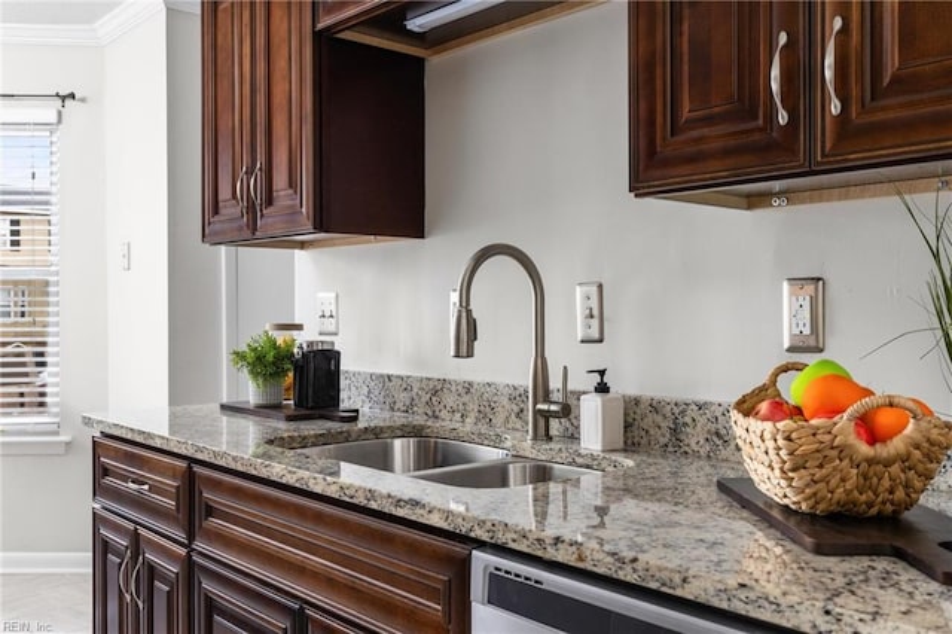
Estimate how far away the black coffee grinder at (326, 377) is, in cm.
243.6
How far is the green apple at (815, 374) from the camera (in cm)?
124.6
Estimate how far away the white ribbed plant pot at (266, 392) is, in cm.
249.2
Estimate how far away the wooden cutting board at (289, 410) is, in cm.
232.4
